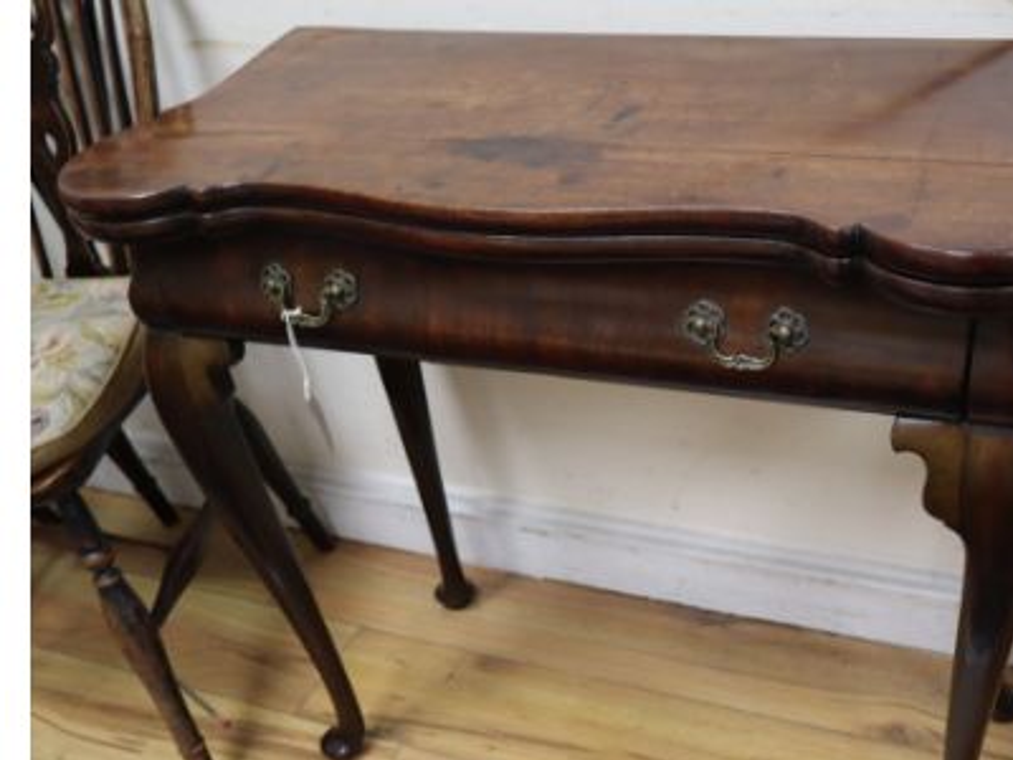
depth order the upholstered chair seat vs the table top surface @ <639, 143> - farther ... upholstered chair seat
measured distance the table apron @ <573, 315> to the table top surface @ <639, 143> (centimetres) ... 15
